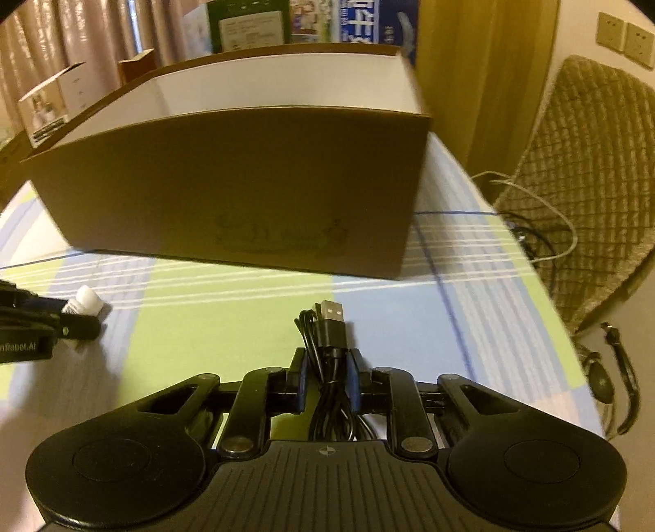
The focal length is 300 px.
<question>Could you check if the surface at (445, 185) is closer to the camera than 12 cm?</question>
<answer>No</answer>
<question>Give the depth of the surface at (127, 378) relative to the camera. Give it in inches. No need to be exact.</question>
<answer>Somewhere near 6 in.</answer>
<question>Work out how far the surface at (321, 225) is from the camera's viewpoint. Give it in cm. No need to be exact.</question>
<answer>Close to 18 cm.</answer>
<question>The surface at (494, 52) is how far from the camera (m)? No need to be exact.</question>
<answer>Roughly 0.47 m.</answer>
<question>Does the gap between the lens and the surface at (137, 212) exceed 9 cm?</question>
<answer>Yes</answer>
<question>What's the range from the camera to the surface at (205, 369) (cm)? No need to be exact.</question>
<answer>17 cm, roughly.</answer>
